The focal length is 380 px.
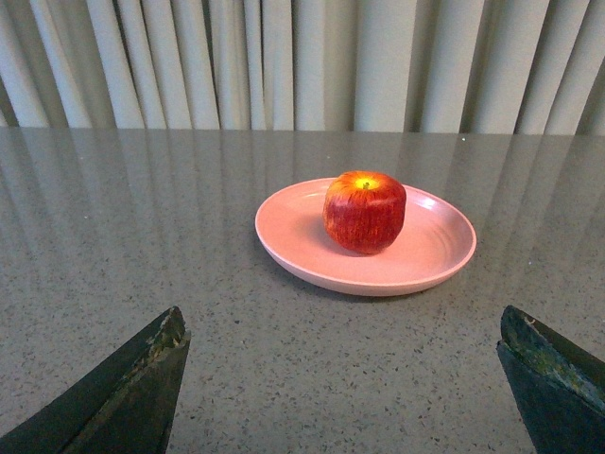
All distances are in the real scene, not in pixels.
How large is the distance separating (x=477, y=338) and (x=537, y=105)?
0.616 m

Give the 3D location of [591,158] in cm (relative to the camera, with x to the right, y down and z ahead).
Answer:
(47.2, -12.1, 61.0)

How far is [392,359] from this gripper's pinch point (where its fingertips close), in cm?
15.7

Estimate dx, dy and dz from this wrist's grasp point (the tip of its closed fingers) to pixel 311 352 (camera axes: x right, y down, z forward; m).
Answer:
(-0.003, 0.056, 0.142)

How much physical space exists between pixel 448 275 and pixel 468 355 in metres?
0.058

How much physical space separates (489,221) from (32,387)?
0.422m

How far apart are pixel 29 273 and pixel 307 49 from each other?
53.5 cm

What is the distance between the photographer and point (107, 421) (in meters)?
0.066

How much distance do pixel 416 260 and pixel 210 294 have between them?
178 mm

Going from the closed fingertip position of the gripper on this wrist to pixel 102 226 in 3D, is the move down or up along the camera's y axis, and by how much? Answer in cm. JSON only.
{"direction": "up", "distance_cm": 2.7}

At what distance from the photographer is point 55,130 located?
0.700 metres

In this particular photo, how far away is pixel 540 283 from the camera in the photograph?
314 mm

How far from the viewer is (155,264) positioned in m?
0.328

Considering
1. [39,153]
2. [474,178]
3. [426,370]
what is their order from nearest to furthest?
[426,370]
[474,178]
[39,153]

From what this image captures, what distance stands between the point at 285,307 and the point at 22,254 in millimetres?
250

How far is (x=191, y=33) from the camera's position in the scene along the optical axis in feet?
2.057

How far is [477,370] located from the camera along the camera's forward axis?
233mm

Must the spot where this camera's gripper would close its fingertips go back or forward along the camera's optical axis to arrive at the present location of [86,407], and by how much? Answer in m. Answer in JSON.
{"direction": "back", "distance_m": 0.037}

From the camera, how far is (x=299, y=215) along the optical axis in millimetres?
391

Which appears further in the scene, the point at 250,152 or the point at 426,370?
the point at 250,152

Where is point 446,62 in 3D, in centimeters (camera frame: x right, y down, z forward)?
(25.1, -29.4, 65.1)

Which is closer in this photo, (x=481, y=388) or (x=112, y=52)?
(x=481, y=388)

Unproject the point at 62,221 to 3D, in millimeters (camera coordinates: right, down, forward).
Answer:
(-251, -11, 392)

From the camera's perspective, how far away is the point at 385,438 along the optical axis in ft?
0.636

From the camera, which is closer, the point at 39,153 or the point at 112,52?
the point at 39,153

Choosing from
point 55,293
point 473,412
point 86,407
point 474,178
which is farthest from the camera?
point 474,178

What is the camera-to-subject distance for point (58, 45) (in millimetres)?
640
